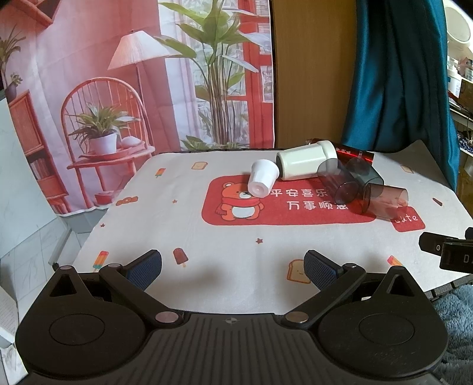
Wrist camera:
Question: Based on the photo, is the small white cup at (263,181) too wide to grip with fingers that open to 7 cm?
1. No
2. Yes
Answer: 1.

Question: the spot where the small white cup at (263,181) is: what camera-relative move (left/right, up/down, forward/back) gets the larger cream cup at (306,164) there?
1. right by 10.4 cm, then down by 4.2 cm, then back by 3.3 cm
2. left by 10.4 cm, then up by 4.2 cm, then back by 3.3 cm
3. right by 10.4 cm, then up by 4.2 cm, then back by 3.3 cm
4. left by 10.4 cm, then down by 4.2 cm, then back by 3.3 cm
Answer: 4.

